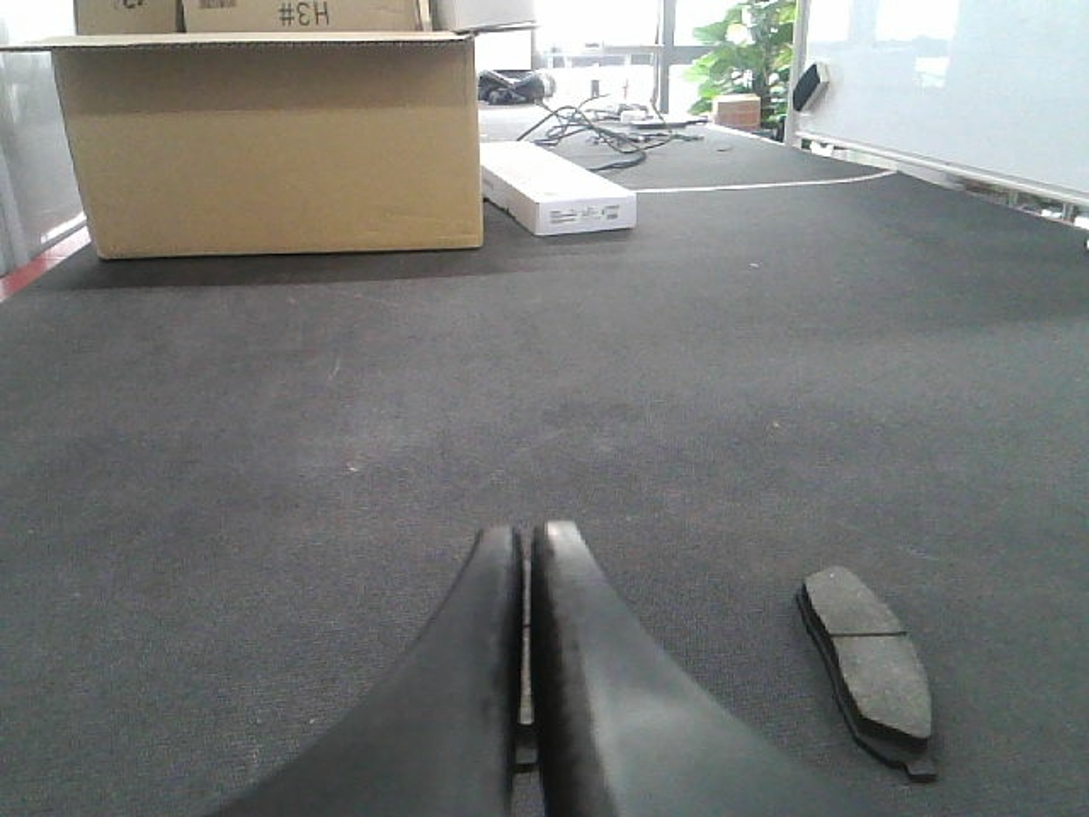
1. If the two vertical halves of the frame changed places, would the cardboard box located at (216,143) be found to the left of the centre line?
no
2. If one arm comes in from the left edge of the photo and another from the right, which arm is nearer to the cardboard box located at (216,143), right or left?
left
